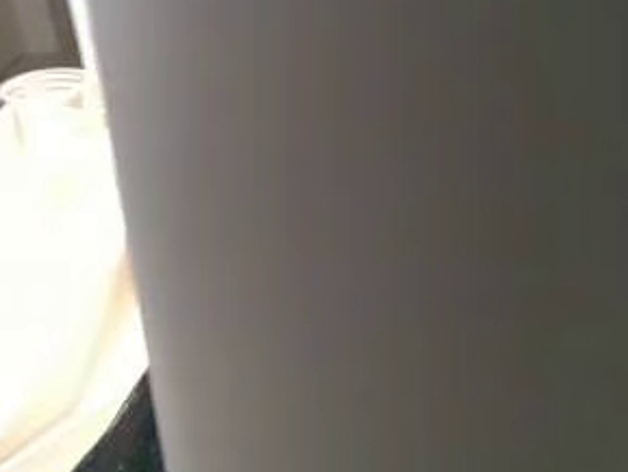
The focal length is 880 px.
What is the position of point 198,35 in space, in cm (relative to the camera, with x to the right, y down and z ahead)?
(-0.6, -1.0, 4.6)

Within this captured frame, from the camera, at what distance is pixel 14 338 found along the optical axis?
0.297 m

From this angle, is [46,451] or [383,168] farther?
[46,451]

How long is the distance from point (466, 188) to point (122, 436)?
1.47 inches

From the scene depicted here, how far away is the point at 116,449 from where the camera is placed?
0.067m

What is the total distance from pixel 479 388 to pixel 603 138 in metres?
0.016

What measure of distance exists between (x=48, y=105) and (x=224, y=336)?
1.341 feet

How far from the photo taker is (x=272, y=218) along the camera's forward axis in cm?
4.8

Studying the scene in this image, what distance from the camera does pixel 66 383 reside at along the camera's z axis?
273mm

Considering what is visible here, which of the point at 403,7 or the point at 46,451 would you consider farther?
the point at 46,451

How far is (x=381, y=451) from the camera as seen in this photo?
5.2 cm

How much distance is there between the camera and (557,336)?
47 mm

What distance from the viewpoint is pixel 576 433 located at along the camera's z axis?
49mm

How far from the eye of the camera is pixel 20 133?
41.3cm

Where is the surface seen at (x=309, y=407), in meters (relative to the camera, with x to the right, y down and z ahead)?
(0.000, 0.010, 0.052)

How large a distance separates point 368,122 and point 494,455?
0.021 metres

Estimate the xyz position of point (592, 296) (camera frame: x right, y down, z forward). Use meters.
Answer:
(0.015, 0.003, 0.045)

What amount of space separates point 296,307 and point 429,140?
0.013m

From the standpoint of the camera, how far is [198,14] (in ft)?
0.149
